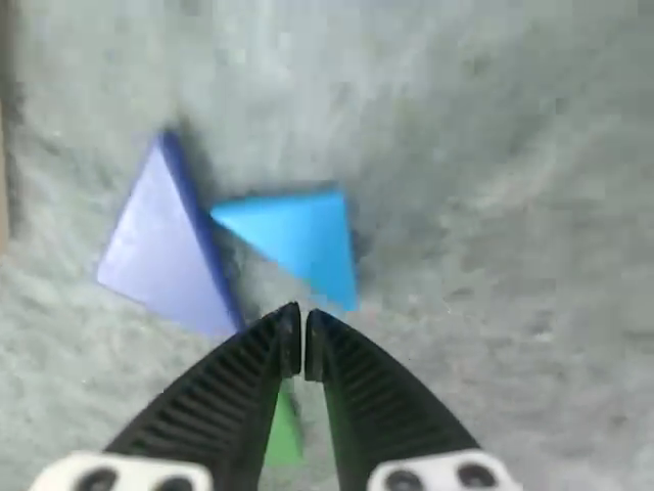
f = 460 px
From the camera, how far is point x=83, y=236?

129 millimetres

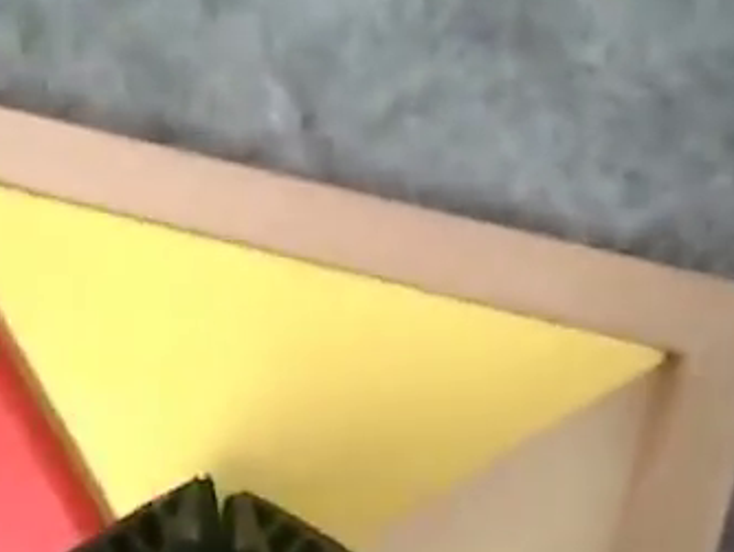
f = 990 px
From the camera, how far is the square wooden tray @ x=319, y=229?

125 millimetres

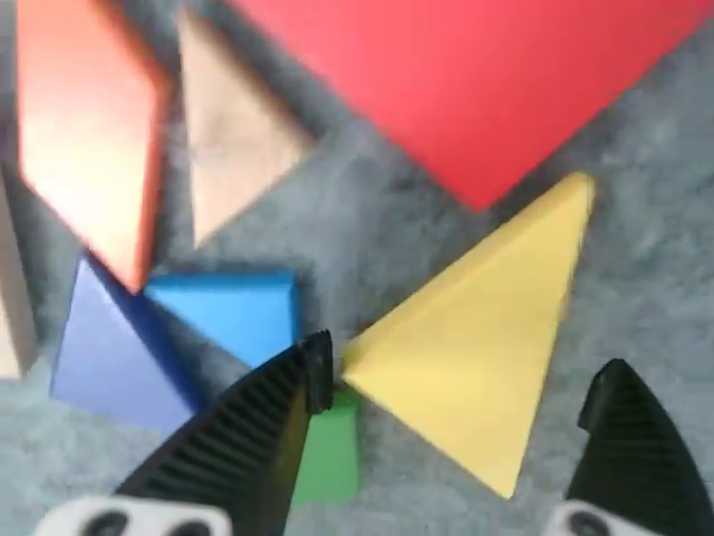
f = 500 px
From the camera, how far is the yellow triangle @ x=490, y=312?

104 millimetres

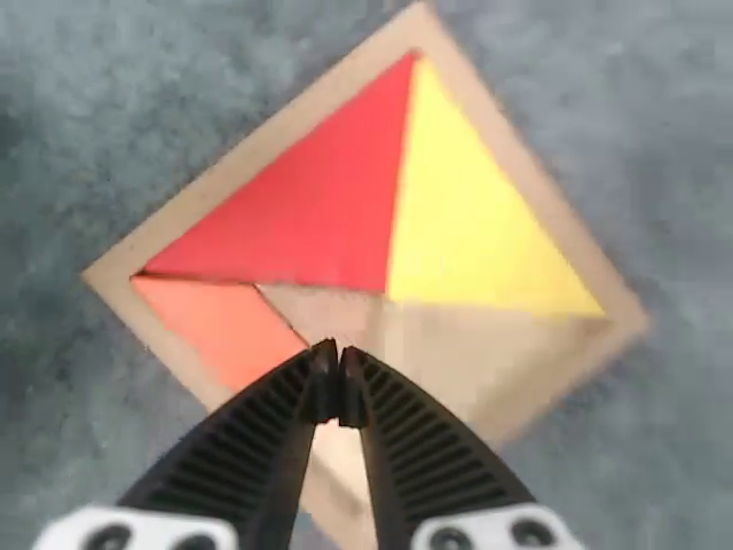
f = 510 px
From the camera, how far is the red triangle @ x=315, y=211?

144 millimetres

